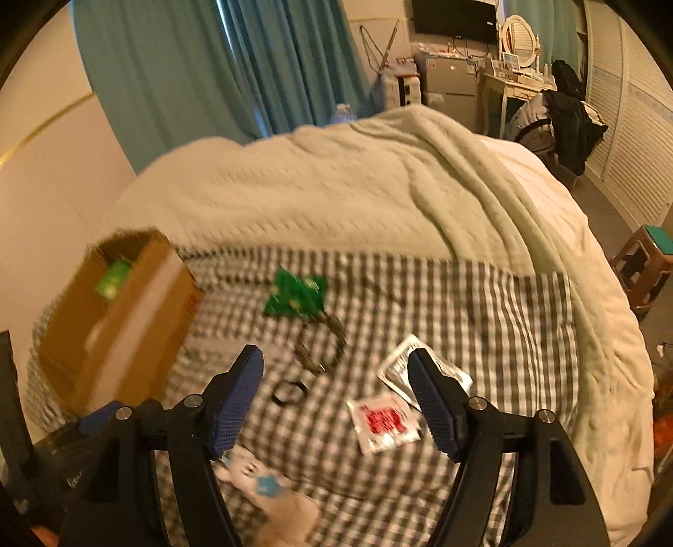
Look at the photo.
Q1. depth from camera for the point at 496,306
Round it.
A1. about 0.29 m

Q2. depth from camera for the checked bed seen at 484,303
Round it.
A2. about 0.29 m

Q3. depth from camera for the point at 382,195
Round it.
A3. about 0.44 m

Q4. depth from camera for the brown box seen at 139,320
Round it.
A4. about 0.25 m

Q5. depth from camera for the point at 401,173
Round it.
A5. about 0.47 m

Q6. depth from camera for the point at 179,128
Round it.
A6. about 1.03 m

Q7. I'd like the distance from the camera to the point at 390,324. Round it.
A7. about 0.32 m

